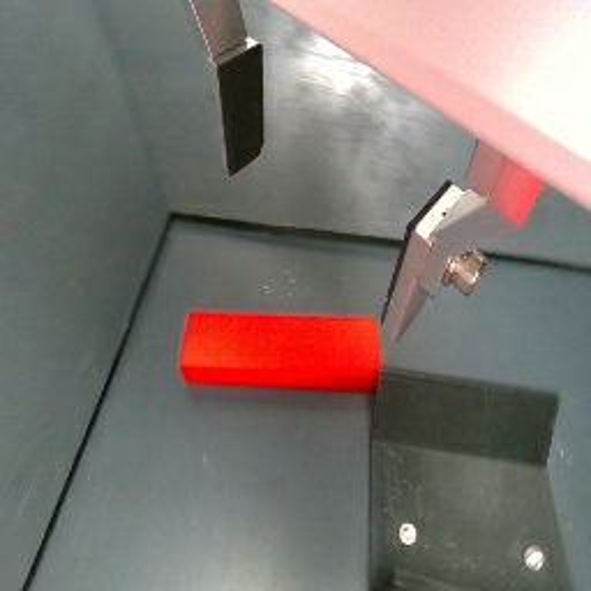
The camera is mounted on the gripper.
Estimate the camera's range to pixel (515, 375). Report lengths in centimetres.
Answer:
28.6
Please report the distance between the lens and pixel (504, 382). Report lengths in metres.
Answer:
0.283
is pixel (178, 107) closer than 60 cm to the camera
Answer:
Yes.
